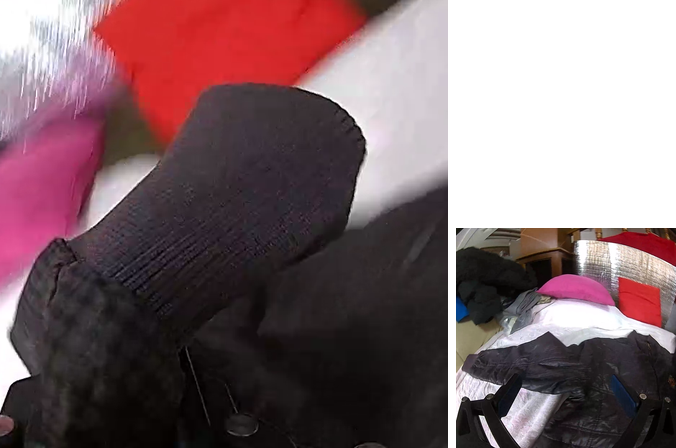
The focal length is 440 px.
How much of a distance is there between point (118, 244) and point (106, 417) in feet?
0.12

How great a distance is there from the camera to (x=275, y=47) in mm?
601

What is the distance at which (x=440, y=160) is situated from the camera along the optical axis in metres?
0.32

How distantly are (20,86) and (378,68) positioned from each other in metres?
0.70

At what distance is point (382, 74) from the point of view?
0.45 metres

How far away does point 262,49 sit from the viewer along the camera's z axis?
0.61 metres

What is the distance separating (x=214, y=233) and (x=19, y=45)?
2.841 ft

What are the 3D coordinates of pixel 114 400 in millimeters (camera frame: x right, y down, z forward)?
(-19, 33, 75)

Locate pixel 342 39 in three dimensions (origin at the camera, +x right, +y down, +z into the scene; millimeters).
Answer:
(180, -254, 576)

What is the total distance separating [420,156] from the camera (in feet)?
1.10

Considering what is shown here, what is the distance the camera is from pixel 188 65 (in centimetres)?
66.1

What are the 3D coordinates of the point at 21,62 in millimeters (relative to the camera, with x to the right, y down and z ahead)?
(-398, -336, 791)

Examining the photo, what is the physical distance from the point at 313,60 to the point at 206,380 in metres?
0.57

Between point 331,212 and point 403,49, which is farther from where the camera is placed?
point 403,49

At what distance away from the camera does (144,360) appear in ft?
0.26

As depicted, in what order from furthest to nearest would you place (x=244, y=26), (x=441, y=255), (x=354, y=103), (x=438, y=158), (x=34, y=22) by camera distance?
(x=34, y=22), (x=244, y=26), (x=354, y=103), (x=438, y=158), (x=441, y=255)

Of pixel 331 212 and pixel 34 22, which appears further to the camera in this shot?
pixel 34 22

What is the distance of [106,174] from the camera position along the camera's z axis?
685 mm

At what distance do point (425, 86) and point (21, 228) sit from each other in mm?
487

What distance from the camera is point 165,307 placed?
86 millimetres

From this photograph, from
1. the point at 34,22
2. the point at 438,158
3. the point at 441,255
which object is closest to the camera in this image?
the point at 441,255

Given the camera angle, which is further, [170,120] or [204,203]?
[170,120]

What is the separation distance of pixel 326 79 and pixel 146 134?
0.41 m
